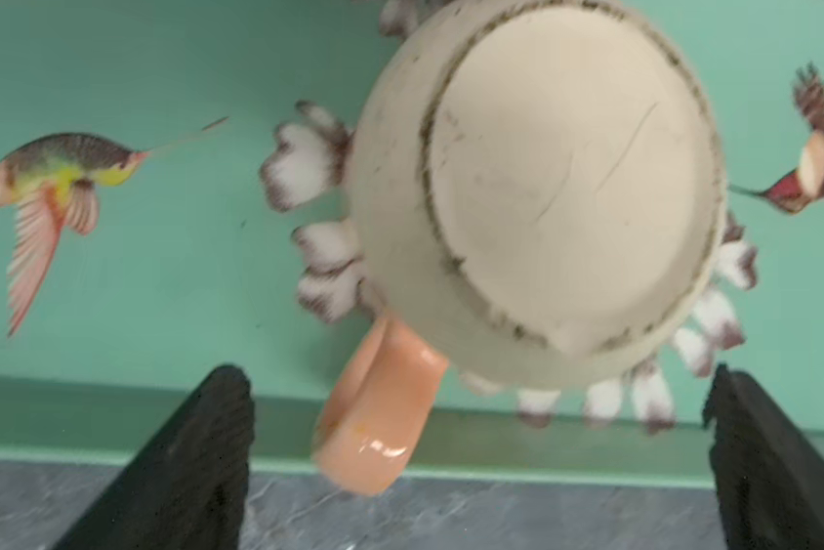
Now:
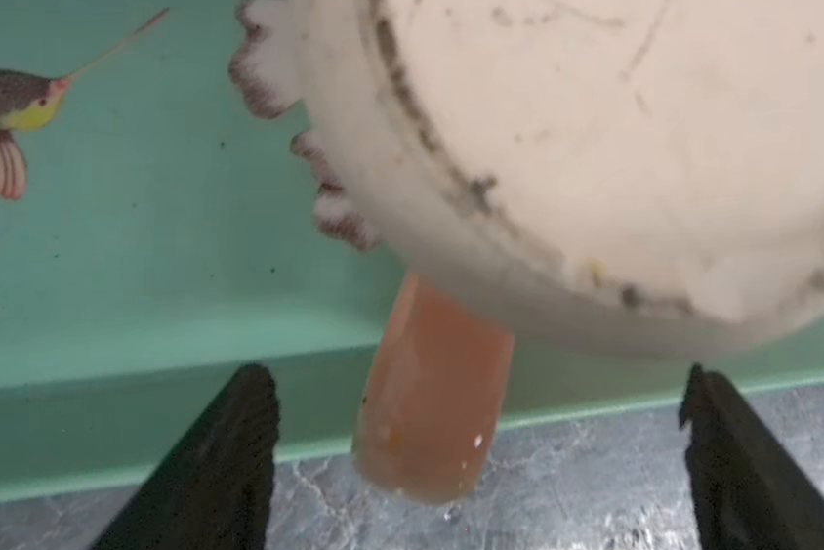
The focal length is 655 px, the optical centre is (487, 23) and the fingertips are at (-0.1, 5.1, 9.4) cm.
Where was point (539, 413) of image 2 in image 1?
[437, 468]
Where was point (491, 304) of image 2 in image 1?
[441, 330]
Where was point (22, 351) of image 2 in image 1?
[57, 351]
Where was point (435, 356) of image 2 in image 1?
[392, 373]
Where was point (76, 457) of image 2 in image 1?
[83, 438]
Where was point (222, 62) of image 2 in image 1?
[256, 163]
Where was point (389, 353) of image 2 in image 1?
[356, 378]
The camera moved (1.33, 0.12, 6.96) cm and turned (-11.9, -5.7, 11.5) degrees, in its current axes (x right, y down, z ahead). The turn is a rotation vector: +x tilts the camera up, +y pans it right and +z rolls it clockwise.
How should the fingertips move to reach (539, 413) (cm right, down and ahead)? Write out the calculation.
Match in image 1: (437, 468)
Lens distortion: small
Corrected for the turn = (437, 468) rotated by (11.9, 5.7, -11.5) degrees = (572, 288)
Disparity in y = 288 − 413 = -125 px
Pixels from centre = 288 − 23 = 265 px
Depth = (focal length × move down − pixels from centre × move ahead) / disparity = (655 × 0.12 − 265 × 6.96) / (-125) = (78.6 − 1844.4) / (-125) = -1765.8 / (-125) = 14.1 cm
Right of the camera ≈ 1.1 cm
Down from the camera ≈ 7.9 cm
Offset = (right, down, depth) − fingertips = (1.1, 7.9, 14.1) − (-0.1, 5.1, 9.4) = (1.2, 2.8, 4.7) cm
Between the fingers? no
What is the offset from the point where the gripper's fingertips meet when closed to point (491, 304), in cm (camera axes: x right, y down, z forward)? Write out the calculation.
Match in image 1: (441, 330)
Lens distortion: small, but non-square pixels can throw off triangulation
Depth by eye ≈ 7.0 cm
Right of the camera ≈ 0.0 cm
Down from the camera ≈ 2.8 cm
Offset = (right, down, depth) − fingertips = (0.0, 2.8, 7.0) − (-0.1, 5.1, 9.4) = (0.1, -2.3, -2.4) cm
Between the fingers? no
